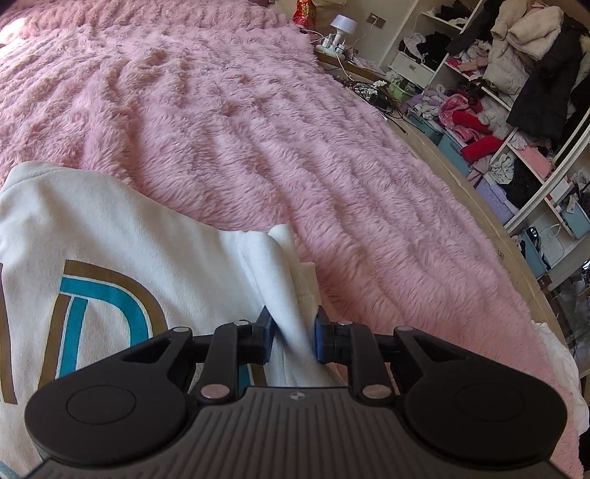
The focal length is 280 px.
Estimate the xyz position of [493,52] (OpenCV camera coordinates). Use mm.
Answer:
(1215, -1203, 1044)

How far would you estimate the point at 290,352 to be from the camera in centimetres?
11.9

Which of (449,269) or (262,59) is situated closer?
(449,269)

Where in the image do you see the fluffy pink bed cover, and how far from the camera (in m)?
[239, 129], 0.309 m

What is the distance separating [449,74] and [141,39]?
77.74 inches

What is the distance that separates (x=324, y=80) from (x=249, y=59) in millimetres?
209

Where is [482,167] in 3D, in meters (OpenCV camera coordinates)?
(1.102, -0.465, 1.325)

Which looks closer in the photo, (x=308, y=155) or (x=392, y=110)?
(x=308, y=155)

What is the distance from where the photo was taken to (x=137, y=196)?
0.148 meters

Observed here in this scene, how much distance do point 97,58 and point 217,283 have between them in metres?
0.597

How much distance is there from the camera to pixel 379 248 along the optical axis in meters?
0.247

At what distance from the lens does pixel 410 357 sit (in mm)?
72

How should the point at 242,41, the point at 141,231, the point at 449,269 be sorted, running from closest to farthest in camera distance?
the point at 141,231 < the point at 449,269 < the point at 242,41

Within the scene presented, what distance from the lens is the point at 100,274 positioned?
11.6 centimetres

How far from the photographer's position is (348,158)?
351 millimetres

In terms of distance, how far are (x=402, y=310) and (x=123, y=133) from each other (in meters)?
0.314

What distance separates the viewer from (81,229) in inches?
4.84

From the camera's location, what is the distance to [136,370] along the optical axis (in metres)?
0.060
